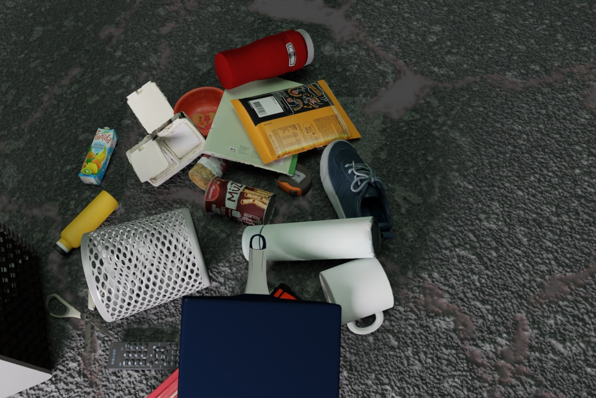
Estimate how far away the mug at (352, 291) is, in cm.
83.0
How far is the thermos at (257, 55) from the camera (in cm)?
107.0
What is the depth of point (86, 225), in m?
0.963
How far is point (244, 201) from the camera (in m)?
0.911
